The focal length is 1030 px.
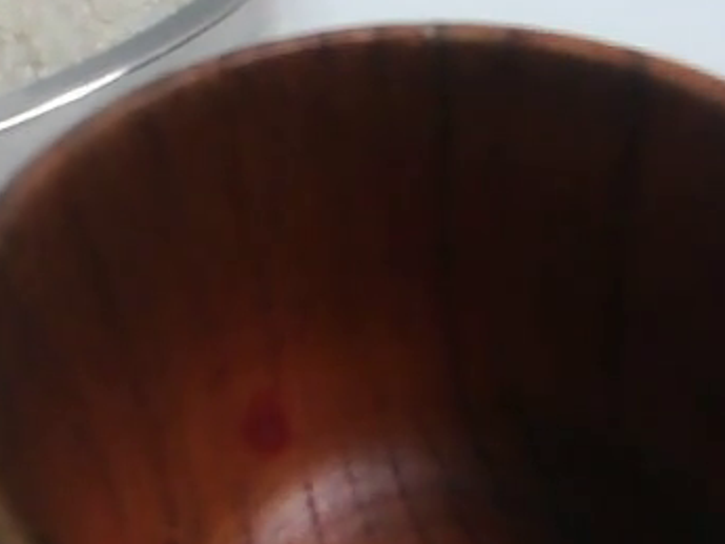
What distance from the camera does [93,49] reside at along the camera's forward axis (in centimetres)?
17.8

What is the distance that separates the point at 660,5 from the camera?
251 millimetres

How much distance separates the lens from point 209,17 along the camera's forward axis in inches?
7.13

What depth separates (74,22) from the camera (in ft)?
0.605

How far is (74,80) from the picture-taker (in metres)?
0.167

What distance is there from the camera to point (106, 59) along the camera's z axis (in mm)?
171

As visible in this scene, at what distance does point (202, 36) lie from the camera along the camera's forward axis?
0.180 meters

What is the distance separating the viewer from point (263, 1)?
0.195 metres

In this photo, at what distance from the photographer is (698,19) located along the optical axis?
24.5 centimetres
